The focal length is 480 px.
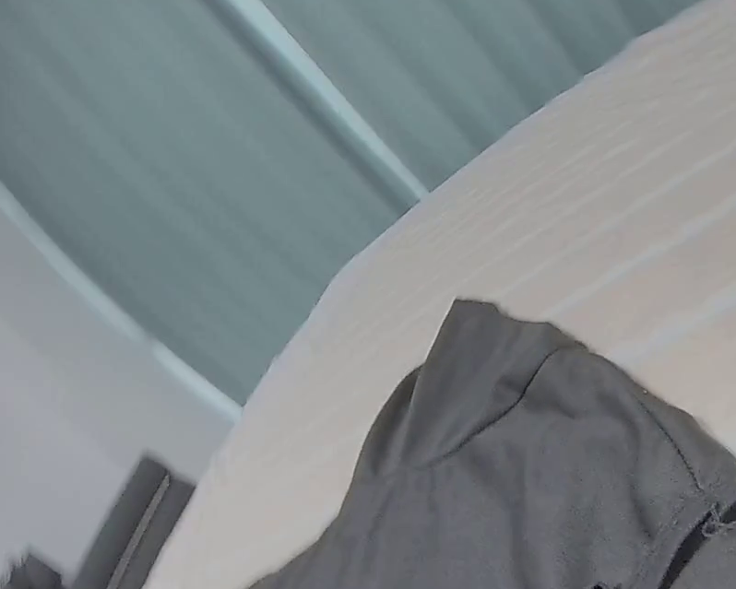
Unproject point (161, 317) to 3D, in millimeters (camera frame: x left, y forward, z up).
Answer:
(980, 2361, -86)

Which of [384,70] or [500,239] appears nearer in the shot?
[500,239]

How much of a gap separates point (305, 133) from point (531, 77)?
76.4cm

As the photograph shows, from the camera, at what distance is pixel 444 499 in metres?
0.232

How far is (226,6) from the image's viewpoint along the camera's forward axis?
1552 mm

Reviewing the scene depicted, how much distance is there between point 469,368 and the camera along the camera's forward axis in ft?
0.983

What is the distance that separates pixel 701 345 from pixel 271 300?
2.033m

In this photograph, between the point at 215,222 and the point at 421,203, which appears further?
the point at 215,222

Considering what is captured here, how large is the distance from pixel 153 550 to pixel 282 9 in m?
2.042

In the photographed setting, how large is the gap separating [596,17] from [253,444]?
1354 millimetres

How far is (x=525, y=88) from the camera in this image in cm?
135.5

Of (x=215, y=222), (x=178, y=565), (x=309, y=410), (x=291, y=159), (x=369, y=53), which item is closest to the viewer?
(x=309, y=410)

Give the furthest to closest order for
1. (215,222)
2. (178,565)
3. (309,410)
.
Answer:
1. (215,222)
2. (178,565)
3. (309,410)

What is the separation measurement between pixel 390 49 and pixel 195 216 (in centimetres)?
100.6

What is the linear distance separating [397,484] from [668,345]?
175mm

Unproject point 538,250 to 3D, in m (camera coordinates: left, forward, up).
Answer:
(-0.141, 0.393, 0.040)

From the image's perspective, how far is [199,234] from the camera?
80.71 inches

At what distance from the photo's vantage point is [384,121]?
156.9cm

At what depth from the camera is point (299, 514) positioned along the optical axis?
40.6 cm

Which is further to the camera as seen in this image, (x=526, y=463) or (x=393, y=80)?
(x=393, y=80)

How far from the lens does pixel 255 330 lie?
225.6 cm

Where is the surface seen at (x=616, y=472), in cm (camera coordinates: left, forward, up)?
(-8.8, 15.1, -6.6)

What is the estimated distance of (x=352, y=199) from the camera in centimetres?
175.2
